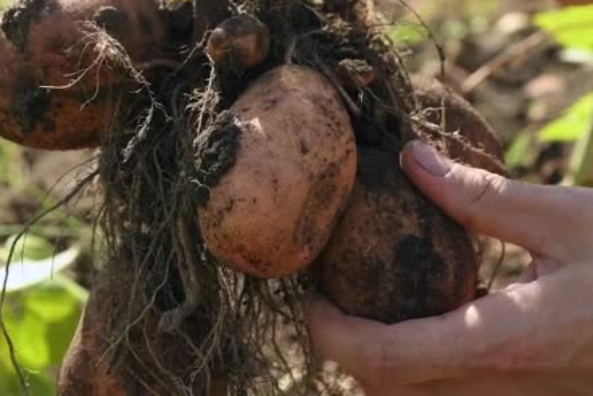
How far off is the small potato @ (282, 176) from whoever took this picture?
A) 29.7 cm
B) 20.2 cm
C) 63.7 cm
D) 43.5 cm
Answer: C) 63.7 cm
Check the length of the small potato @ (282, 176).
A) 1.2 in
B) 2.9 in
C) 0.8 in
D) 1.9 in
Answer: B) 2.9 in
